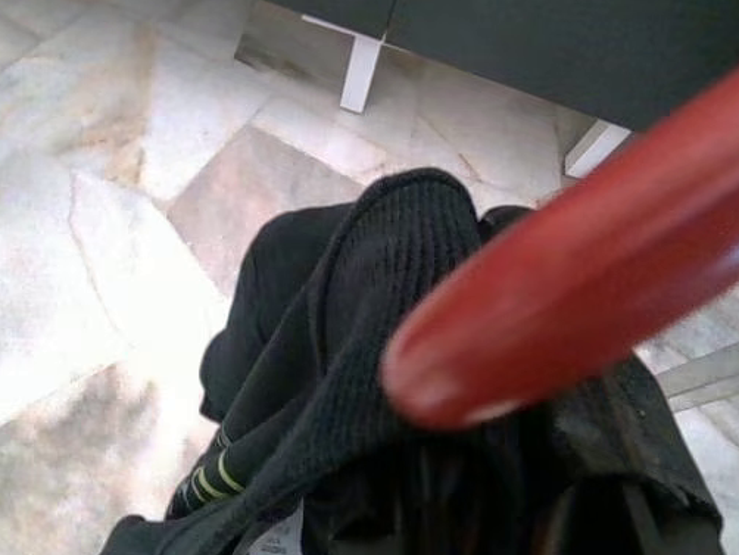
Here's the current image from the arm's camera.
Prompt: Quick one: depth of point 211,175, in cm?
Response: 85.6 centimetres

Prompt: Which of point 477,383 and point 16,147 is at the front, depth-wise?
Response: Point 477,383

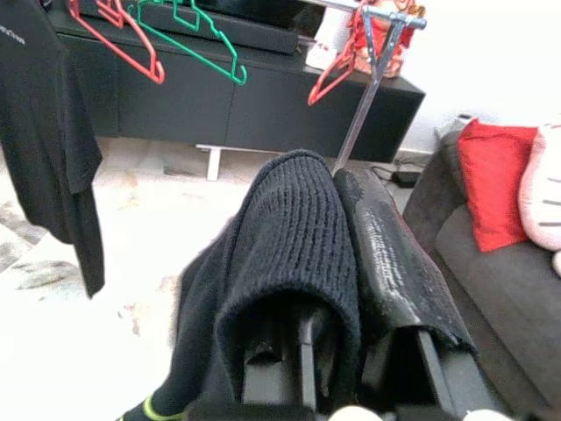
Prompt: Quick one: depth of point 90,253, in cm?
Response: 88.7 centimetres

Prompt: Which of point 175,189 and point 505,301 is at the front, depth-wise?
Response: Point 505,301

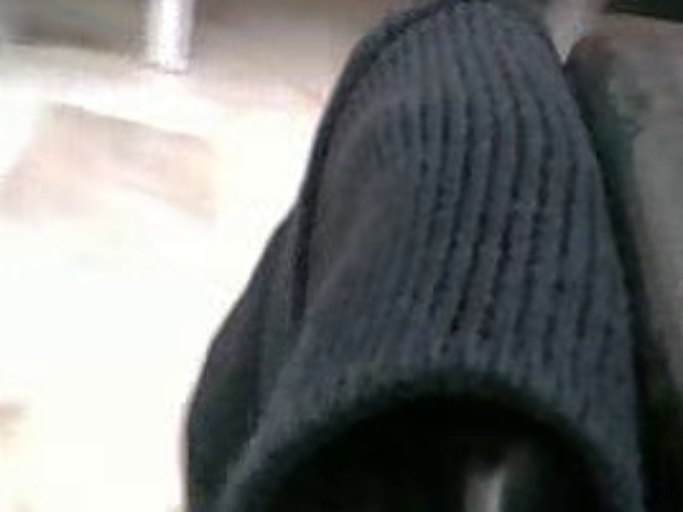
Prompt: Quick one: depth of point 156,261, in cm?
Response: 116.3 centimetres

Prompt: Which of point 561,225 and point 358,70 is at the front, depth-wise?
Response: Point 561,225

